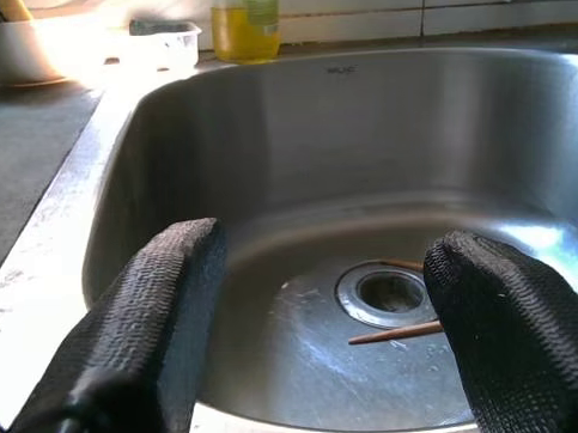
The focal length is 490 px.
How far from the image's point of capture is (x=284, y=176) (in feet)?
1.807

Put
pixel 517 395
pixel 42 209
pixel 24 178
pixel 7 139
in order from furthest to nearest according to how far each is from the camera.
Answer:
pixel 7 139, pixel 24 178, pixel 42 209, pixel 517 395

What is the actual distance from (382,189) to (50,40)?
14.97 inches

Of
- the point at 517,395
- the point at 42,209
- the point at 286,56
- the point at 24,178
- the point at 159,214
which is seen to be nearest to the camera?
the point at 517,395

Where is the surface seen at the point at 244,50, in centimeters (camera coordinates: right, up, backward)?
(-4.5, 16.9, -49.1)

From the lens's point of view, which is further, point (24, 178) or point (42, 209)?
point (24, 178)

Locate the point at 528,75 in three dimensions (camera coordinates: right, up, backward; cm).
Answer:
(24.8, 14.6, -49.4)

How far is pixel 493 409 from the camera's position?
0.255ft

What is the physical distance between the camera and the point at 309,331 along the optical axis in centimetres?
44.4

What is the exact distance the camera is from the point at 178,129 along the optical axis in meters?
0.440

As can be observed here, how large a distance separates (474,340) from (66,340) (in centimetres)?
6.4

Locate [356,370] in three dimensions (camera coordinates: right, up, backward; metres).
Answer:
(0.055, -0.125, -0.402)

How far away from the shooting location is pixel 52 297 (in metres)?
0.155

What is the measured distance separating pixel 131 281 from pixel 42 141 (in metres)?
0.272

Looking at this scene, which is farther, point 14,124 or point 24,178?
point 14,124

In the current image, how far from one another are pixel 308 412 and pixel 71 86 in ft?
1.112

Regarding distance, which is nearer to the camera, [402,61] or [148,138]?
[148,138]

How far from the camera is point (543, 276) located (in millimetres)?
75

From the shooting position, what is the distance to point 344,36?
563 millimetres

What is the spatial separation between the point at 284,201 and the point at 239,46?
0.582 ft

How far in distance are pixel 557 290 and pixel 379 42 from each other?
20.91 inches

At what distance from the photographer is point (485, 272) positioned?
0.081m

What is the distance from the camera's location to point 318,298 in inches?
19.12
